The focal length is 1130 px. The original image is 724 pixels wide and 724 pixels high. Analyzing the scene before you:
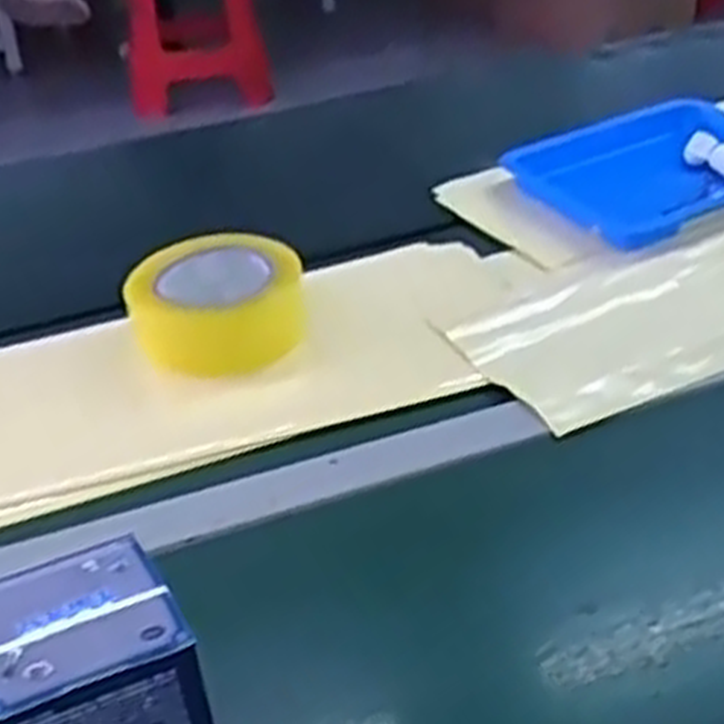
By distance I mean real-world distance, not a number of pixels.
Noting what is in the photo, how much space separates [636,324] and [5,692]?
55.9cm

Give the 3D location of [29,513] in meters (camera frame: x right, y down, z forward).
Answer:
(-0.196, 0.090, 0.665)

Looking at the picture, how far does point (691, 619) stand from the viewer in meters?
0.530

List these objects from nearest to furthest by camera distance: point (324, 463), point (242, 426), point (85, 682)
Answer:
point (85, 682), point (324, 463), point (242, 426)

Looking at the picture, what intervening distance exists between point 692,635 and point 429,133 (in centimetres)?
88.5

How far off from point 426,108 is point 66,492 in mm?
781

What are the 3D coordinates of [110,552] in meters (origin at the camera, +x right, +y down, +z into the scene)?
(-0.106, 0.081, 0.473)

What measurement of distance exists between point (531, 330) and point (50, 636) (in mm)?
447

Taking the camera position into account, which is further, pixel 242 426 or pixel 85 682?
pixel 242 426

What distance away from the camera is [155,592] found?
444 mm

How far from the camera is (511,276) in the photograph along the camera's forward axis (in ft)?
2.834

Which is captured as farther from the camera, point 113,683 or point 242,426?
point 242,426

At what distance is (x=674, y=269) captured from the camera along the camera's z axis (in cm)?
82.9

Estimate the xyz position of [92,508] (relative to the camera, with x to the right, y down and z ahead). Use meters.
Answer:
(-0.157, 0.086, 0.657)

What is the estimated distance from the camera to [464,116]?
1.328m

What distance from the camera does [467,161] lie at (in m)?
1.339

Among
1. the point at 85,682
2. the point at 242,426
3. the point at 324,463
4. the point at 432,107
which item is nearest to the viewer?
the point at 85,682

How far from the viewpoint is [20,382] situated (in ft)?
2.404

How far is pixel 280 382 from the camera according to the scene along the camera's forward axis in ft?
2.589

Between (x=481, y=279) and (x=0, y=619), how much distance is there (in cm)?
51.3

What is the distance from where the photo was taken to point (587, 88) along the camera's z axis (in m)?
1.321

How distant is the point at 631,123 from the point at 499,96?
1.076ft
